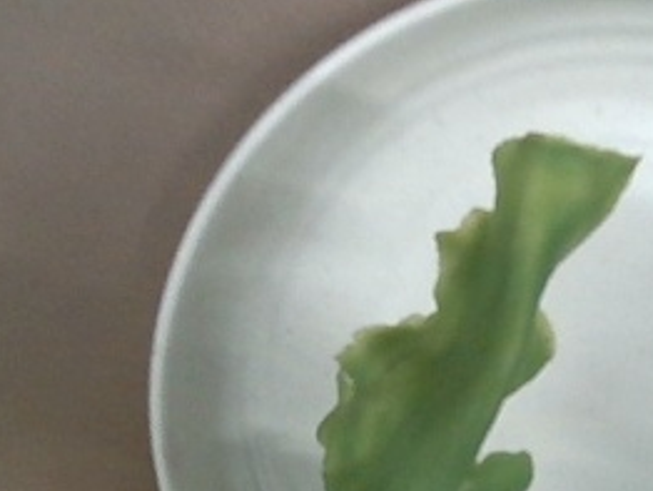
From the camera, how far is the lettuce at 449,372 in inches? 5.1 inches
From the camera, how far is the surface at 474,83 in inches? 7.8 inches
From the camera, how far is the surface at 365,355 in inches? 5.4 inches
